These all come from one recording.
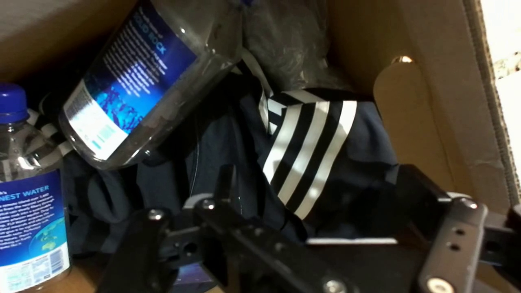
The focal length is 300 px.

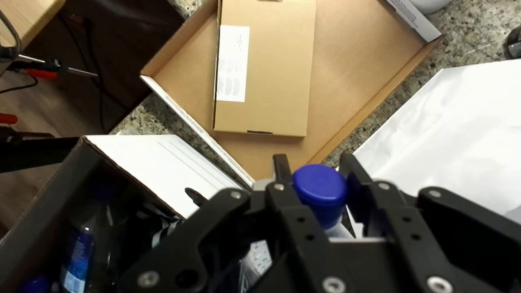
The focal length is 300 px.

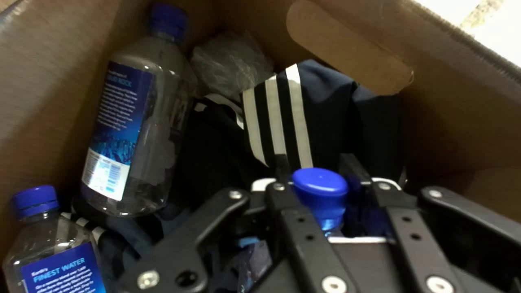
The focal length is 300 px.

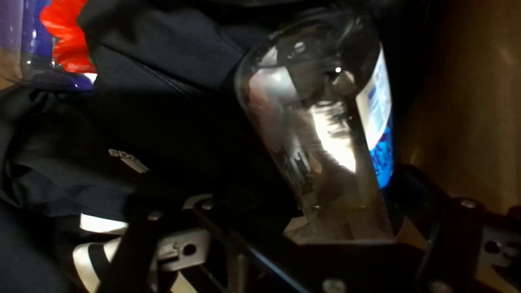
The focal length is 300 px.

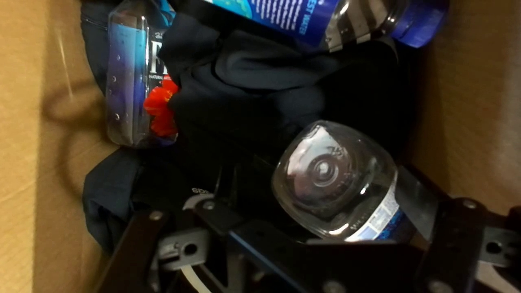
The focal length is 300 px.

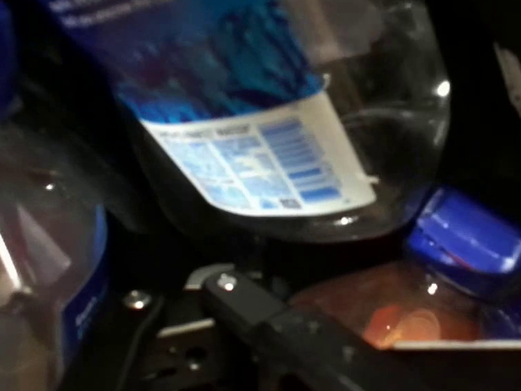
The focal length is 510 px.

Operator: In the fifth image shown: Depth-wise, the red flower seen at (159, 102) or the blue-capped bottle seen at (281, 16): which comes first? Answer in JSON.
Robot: {"answer": "blue-capped bottle"}
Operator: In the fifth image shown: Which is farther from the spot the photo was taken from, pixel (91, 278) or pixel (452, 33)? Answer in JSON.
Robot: {"answer": "pixel (91, 278)"}
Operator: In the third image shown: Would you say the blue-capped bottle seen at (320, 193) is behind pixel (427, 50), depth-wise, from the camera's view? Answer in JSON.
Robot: {"answer": false}
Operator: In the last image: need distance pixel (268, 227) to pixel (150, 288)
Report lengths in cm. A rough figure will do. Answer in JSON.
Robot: {"answer_cm": 5}
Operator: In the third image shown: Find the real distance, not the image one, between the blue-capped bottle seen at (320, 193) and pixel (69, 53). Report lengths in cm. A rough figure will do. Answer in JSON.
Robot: {"answer_cm": 19}
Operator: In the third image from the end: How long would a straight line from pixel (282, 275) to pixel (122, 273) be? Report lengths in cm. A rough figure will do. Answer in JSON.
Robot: {"answer_cm": 4}
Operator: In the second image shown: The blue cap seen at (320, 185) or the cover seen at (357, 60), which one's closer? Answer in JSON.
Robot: {"answer": "blue cap"}
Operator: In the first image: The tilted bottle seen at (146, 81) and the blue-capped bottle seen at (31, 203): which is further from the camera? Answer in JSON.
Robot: {"answer": "blue-capped bottle"}
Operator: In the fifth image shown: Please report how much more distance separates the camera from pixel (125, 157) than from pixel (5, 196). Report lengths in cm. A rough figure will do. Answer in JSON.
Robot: {"answer_cm": 8}
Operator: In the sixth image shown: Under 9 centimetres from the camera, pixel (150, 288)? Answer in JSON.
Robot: {"answer": false}
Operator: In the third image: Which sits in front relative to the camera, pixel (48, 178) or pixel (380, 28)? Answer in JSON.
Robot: {"answer": "pixel (380, 28)"}
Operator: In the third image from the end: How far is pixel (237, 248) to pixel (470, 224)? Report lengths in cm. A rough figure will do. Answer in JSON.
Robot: {"answer_cm": 8}
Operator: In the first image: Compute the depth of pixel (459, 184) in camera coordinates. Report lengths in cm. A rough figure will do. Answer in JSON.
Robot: {"answer_cm": 19}
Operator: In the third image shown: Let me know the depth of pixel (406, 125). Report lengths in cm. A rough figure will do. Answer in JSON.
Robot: {"answer_cm": 26}
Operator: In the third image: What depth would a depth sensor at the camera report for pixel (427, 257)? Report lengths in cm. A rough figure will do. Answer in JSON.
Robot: {"answer_cm": 8}
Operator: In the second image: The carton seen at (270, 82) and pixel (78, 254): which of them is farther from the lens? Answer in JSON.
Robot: {"answer": "carton seen at (270, 82)"}
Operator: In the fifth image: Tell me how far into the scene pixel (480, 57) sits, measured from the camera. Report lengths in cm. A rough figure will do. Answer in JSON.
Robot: {"answer_cm": 14}
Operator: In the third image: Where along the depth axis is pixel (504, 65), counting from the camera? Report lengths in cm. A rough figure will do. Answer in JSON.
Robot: {"answer_cm": 16}
